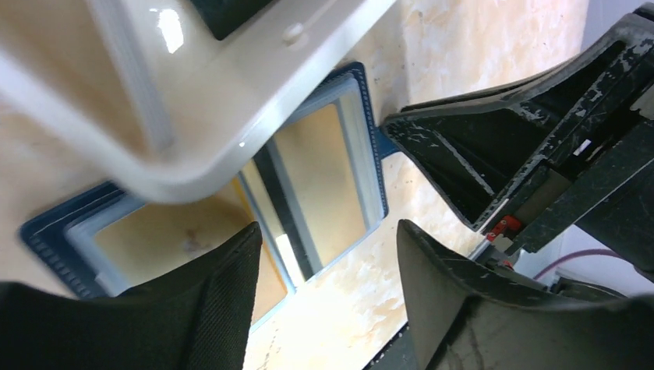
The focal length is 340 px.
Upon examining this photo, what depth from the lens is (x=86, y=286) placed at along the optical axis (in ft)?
0.389

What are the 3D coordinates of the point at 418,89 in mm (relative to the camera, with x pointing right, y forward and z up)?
(61, 221, 63)

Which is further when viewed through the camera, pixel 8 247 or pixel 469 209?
pixel 469 209

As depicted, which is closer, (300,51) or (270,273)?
(300,51)

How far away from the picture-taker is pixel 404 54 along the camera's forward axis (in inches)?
7.98

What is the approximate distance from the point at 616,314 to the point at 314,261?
0.157 meters

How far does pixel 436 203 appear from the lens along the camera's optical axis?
280 mm

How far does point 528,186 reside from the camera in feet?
0.451

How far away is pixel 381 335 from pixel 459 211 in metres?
0.160

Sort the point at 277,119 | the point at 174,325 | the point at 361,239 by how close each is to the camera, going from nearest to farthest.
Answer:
the point at 174,325
the point at 277,119
the point at 361,239

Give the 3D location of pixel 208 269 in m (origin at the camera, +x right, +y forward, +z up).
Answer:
(-0.032, 0.092, -0.023)

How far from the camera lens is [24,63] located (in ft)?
0.324

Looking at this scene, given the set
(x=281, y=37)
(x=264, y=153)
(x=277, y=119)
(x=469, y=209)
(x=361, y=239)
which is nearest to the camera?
(x=277, y=119)

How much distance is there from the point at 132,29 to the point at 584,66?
0.495 feet

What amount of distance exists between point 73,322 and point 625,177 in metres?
0.146

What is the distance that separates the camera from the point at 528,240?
0.142 m

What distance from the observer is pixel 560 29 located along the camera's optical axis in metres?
0.344

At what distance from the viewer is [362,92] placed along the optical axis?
0.582 feet

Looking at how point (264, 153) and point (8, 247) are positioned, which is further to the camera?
point (264, 153)

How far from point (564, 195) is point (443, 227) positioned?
180 millimetres

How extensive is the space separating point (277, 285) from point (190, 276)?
0.095m

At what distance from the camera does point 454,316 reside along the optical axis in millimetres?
81

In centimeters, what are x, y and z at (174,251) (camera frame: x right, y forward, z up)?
(-6.1, 13.5, -2.7)
